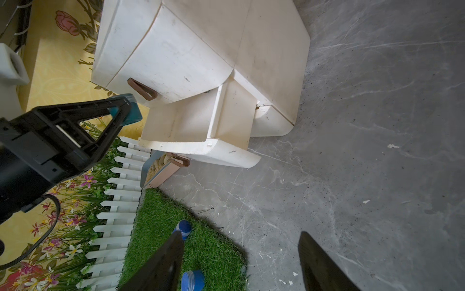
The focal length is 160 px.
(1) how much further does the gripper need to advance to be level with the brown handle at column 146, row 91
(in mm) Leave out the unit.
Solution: 170
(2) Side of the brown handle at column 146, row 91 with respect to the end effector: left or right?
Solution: left
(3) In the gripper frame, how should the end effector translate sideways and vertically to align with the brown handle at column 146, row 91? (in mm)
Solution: left: 128, up: 50
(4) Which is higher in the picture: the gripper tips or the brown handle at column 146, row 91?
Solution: the brown handle at column 146, row 91
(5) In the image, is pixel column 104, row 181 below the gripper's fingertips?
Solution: no
